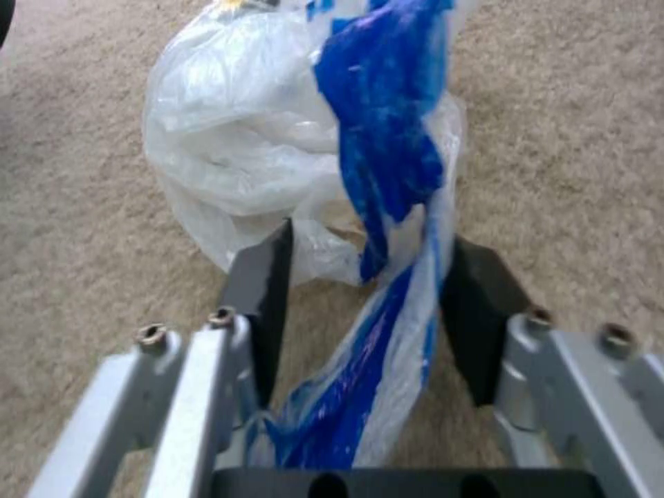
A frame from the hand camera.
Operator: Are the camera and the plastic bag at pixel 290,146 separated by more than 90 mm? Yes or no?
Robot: yes
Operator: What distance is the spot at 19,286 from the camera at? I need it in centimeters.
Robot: 15.4 cm
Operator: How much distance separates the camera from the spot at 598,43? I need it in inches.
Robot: 7.7 in
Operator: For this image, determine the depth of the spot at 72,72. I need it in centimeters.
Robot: 29.9 cm
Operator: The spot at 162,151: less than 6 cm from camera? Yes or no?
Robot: no
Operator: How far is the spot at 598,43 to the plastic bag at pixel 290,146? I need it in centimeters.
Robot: 19.6 cm
